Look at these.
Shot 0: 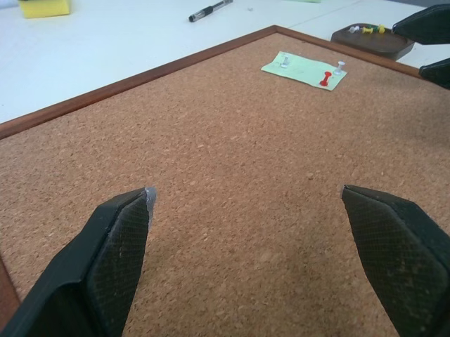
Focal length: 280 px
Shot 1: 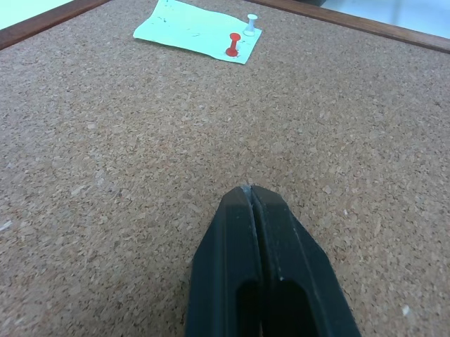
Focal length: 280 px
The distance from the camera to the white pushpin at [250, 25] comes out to 185 mm.
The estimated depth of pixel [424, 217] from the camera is 105 mm.
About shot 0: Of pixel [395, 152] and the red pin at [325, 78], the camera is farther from the red pin at [325, 78].
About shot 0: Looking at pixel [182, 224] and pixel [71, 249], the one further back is pixel [182, 224].
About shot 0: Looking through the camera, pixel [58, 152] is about 190 mm away.
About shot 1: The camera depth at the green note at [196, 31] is 186 mm.
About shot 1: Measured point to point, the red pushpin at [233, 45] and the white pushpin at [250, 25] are 24 mm apart.
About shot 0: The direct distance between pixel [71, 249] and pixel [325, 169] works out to 155 mm.
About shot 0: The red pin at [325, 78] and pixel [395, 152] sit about 103 mm from each other.
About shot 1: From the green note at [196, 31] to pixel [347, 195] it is 146 mm.
